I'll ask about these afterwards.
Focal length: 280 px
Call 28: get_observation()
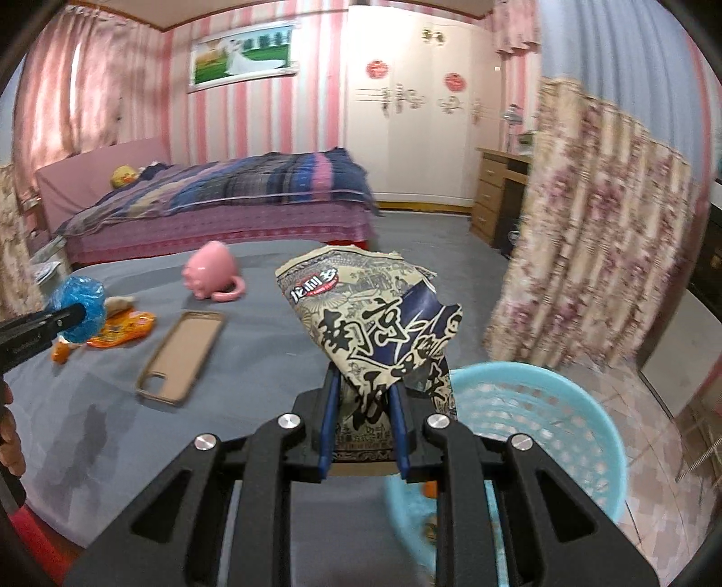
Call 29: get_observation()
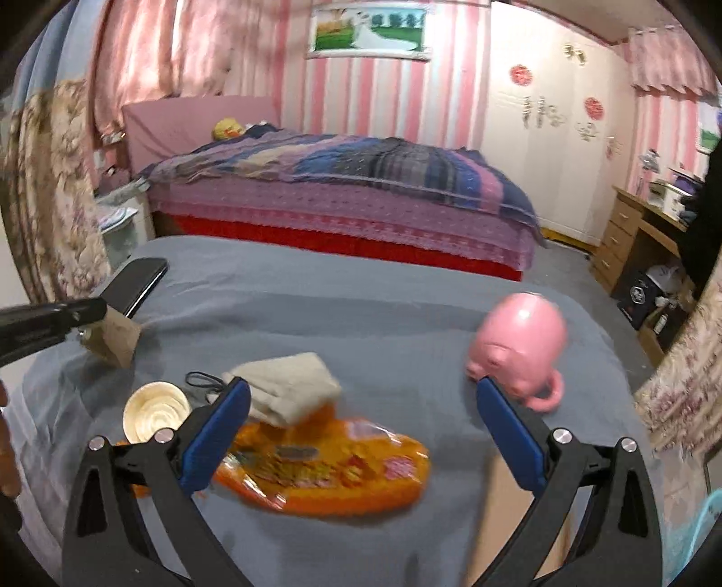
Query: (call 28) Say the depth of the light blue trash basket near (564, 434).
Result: Depth: 24.1 cm.
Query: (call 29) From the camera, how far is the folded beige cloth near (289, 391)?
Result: Estimated at 15.3 cm.
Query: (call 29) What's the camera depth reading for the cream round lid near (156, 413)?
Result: 15.7 cm, roughly.
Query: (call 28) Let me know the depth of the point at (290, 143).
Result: Somewhere near 271.5 cm.
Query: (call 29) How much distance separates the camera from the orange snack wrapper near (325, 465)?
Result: Looks like 15.1 cm.
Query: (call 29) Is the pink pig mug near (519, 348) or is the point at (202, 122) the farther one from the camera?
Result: The point at (202, 122) is the farther one.
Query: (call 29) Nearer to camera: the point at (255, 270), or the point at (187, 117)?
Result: The point at (255, 270) is nearer the lens.
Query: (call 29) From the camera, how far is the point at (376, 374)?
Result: That's 22.0 cm.
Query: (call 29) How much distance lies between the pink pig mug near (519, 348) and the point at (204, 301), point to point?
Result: Around 30.3 cm, point to point.
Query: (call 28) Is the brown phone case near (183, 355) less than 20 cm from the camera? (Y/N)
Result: N.
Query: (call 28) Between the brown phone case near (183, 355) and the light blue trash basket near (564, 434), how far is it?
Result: Best guess: 47.4 cm.
